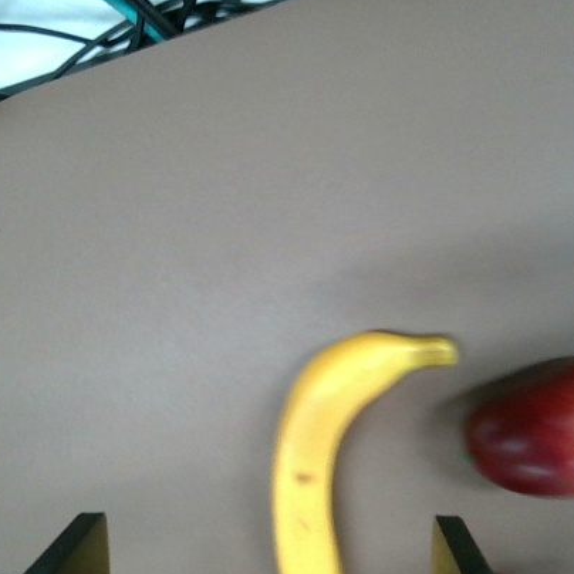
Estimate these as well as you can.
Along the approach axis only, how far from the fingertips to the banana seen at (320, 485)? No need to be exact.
Roughly 14 centimeters.

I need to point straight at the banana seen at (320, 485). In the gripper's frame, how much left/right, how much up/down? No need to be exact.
Move 2 centimeters right and 3 centimeters down.

